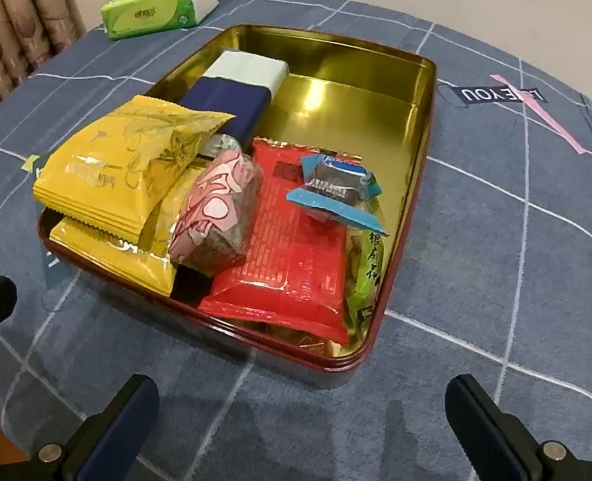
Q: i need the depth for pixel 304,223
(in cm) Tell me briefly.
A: Depth: 15.9 centimetres.
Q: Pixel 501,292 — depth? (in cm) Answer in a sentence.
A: I'd say 18.0 centimetres.
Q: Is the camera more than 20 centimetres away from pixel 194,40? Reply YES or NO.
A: YES
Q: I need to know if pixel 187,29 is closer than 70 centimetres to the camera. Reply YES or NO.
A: YES
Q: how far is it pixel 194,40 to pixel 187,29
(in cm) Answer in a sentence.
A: The distance is about 5.1 centimetres.
